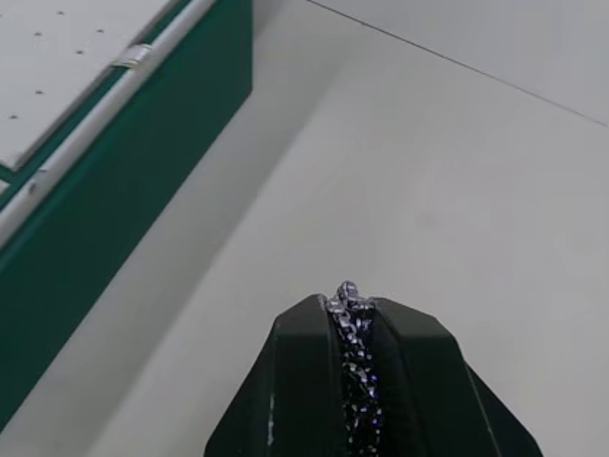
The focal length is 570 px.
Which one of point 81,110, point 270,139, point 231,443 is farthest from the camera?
point 270,139

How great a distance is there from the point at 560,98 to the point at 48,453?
22.3 centimetres

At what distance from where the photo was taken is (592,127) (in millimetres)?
224

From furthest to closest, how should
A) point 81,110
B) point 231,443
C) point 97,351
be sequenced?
point 97,351 > point 81,110 > point 231,443

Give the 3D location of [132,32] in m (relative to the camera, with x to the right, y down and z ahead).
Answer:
(-0.047, -0.053, 0.158)

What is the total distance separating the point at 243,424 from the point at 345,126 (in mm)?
177

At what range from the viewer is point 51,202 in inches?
5.64

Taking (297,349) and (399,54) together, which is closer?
(297,349)

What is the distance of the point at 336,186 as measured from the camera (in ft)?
0.711

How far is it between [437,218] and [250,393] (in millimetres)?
147

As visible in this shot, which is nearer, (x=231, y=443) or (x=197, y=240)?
(x=231, y=443)

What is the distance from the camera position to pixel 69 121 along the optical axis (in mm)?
147

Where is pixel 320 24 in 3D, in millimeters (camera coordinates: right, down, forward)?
(7, -89, 254)

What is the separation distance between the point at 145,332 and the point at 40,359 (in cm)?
3.3

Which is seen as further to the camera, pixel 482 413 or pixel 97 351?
pixel 97 351

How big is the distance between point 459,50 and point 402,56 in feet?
0.081

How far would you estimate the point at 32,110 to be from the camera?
0.474 ft

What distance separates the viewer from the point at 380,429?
0.075 meters

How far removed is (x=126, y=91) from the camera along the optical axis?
0.154 m

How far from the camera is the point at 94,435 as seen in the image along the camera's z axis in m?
0.165

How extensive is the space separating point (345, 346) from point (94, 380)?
11.9cm

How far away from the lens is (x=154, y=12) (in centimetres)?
16.2

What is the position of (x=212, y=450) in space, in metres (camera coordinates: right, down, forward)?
(-0.011, 0.026, 0.066)
